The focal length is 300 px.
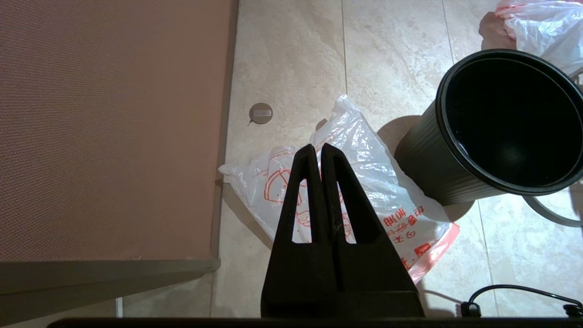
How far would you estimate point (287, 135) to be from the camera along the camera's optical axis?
0.731 m

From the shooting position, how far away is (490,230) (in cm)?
68.2

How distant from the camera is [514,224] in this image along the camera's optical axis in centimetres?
68.7

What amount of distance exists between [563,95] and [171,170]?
0.639 meters

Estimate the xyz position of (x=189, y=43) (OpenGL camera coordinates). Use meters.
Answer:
(-0.159, 0.198, -0.472)

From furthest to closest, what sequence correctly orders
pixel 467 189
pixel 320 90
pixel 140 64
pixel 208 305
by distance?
1. pixel 320 90
2. pixel 208 305
3. pixel 467 189
4. pixel 140 64

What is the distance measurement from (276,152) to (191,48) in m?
0.237

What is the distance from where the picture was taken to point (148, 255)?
0.352 meters

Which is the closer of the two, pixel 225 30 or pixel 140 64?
pixel 140 64

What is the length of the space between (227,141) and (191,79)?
0.250 m

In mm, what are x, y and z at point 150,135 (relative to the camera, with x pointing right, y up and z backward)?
(-167, 39, -359)

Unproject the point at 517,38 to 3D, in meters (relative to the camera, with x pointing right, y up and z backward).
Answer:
(0.571, 0.324, -0.738)

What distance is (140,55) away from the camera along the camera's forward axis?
13.41 inches

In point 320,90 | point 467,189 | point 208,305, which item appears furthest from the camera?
point 320,90

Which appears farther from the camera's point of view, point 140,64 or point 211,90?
point 211,90

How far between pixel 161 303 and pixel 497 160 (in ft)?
2.469

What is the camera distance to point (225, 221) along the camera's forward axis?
2.144 feet

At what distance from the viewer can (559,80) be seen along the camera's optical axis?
49.3cm

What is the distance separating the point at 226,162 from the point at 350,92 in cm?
36.7

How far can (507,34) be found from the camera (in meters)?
0.850

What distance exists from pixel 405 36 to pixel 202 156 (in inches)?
26.54

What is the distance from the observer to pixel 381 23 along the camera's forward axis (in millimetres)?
860

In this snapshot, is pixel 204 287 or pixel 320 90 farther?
pixel 320 90
